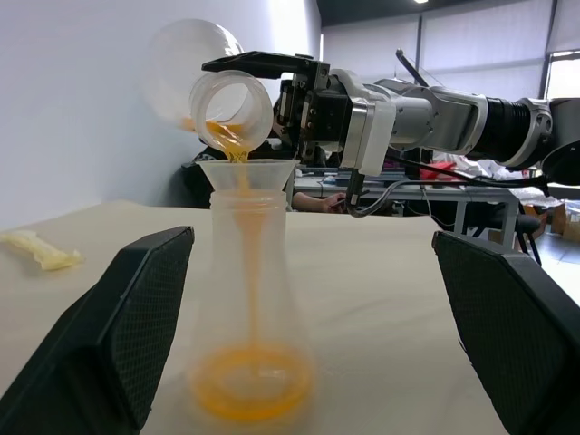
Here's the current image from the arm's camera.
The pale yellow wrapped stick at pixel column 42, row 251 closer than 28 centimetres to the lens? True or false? False
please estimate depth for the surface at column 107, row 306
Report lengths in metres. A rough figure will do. Close to 0.06 metres.
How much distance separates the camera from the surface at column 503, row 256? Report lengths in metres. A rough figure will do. About 0.07 metres from the camera.
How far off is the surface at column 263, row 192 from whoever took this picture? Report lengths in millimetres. Looks like 198 millimetres.
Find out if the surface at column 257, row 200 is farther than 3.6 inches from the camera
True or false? True
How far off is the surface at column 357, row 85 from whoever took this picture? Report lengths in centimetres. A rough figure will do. I'd say 26 centimetres.
